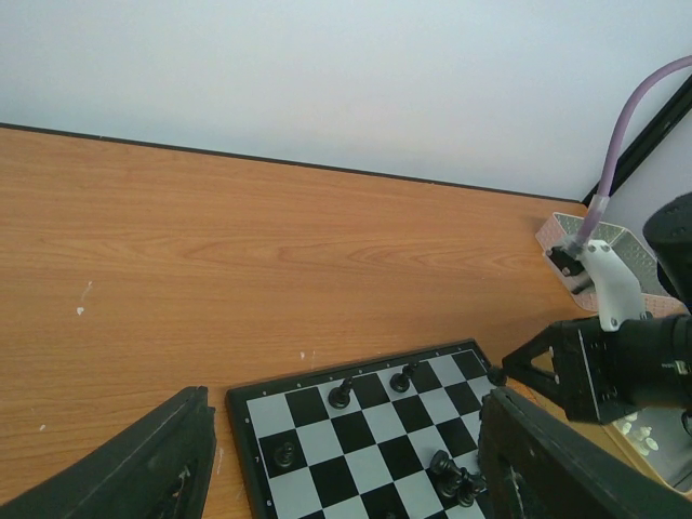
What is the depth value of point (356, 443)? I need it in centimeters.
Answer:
35.1 centimeters
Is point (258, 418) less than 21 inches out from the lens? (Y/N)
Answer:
Y
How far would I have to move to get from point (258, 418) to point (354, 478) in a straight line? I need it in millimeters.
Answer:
89 millimeters
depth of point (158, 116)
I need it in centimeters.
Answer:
59.6 centimeters
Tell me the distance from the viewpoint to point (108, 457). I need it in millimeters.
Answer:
61 millimeters
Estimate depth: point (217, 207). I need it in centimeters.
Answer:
53.5 centimeters
